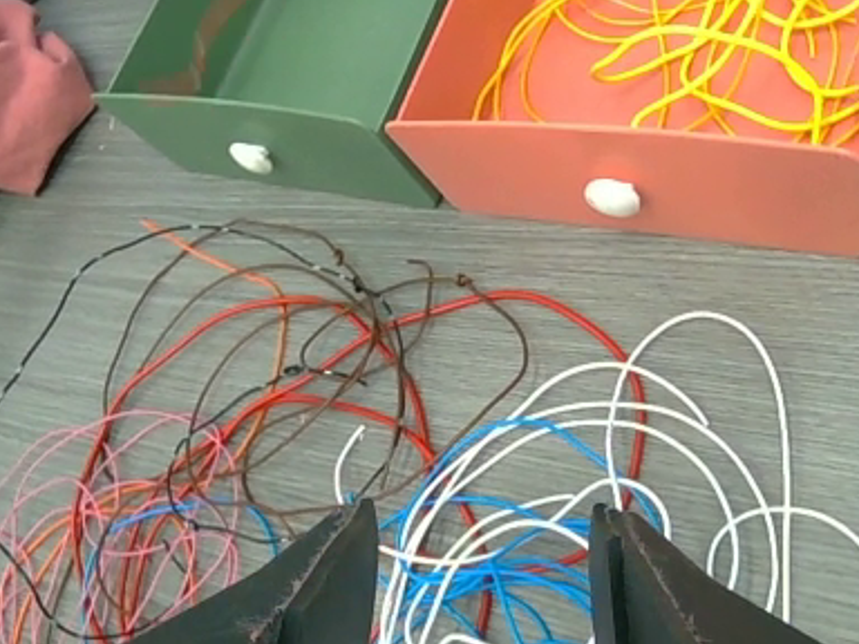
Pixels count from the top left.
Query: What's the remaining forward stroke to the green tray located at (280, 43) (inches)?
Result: 15.9 in.
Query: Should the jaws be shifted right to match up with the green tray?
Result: No.
